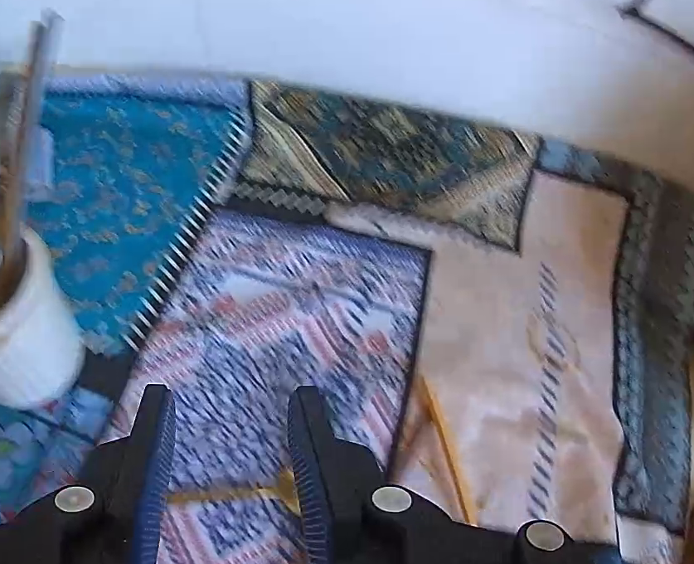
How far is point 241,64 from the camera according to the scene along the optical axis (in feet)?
1.29

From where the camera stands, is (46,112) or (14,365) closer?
(14,365)

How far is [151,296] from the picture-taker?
0.34m

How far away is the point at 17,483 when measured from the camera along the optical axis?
0.810 ft

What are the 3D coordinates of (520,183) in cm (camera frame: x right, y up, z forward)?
(14.8, 8.0, 40.9)

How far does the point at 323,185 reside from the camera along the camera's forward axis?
41.7 centimetres

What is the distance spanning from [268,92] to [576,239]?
28.5 centimetres

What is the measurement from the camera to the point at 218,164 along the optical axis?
418 mm

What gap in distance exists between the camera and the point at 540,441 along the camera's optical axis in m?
0.31

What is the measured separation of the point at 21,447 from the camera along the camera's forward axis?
0.852 feet

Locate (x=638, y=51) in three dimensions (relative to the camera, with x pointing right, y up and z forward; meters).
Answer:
(0.224, 0.160, 0.303)

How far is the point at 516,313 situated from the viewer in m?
0.37

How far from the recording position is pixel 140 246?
1.177 ft

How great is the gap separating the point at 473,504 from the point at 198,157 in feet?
1.13

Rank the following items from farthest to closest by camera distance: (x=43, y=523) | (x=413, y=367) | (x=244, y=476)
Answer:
(x=413, y=367), (x=244, y=476), (x=43, y=523)

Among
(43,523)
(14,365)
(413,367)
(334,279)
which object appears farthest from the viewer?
(334,279)

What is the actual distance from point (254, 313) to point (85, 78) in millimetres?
281

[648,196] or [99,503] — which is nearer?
[99,503]

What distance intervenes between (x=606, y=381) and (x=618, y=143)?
18.5 cm

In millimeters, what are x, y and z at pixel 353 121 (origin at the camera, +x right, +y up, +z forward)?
(9, 128, 399)

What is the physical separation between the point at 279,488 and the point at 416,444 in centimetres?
8.7

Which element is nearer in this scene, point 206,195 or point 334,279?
point 334,279

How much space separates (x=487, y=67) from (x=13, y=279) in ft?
1.16
